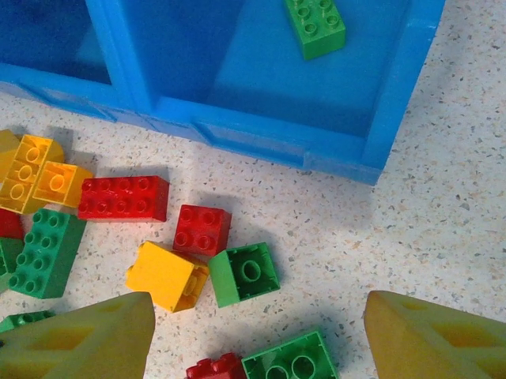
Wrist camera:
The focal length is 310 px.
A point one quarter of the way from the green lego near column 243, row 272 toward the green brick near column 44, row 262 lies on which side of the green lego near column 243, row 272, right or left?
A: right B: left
B: left
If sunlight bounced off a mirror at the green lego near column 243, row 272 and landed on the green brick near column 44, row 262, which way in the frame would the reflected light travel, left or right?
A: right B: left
B: left
